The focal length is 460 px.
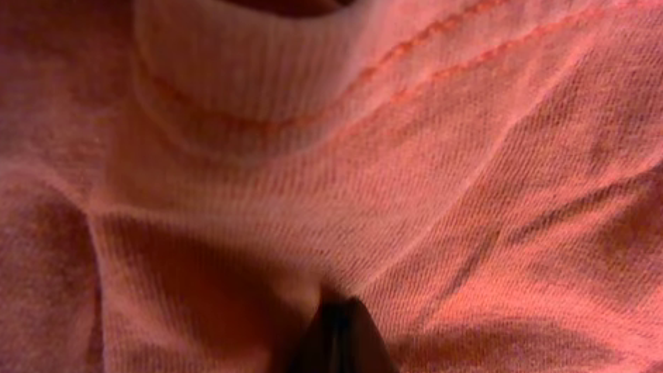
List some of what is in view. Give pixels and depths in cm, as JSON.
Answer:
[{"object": "collar", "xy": [232, 65], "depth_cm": 7.1}]

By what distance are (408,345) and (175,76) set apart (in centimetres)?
7.8

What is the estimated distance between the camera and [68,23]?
69 mm

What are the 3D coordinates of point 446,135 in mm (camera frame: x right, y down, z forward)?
(22, -10, 86)

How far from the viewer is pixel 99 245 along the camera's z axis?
0.082 metres

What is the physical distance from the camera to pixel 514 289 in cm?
10.6

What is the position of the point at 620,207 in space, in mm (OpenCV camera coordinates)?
(66, 5, 101)

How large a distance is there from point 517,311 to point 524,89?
5.4 cm

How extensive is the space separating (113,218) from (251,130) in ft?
0.094

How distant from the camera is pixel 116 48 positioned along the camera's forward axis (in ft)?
0.234

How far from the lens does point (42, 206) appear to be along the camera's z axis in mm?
79

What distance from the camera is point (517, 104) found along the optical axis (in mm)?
88

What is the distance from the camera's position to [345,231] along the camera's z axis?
90 mm

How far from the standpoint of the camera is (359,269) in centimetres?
9.6

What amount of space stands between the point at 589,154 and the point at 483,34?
37 millimetres

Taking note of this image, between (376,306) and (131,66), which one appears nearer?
(131,66)

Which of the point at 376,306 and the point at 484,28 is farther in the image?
the point at 376,306
